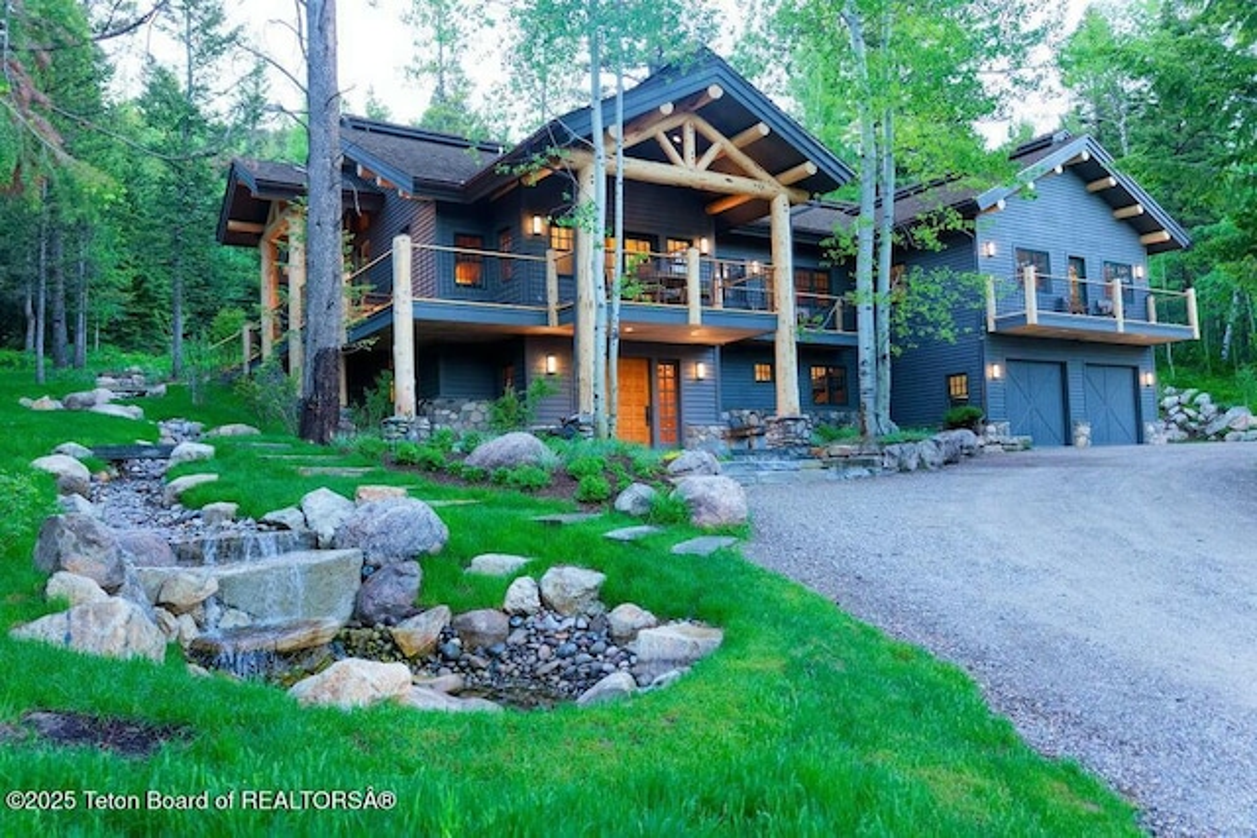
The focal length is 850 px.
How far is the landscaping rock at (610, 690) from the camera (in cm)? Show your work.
Opposite edges: (575, 702), (636, 685)
True size ≈ 40.0 cm
Apparent size = sqrt((636 - 575)^2 + (702 - 685)^2) = 63 px
Distance = focal length * true size / apparent size = 850 * 40.0 / 63 = 539.7 cm
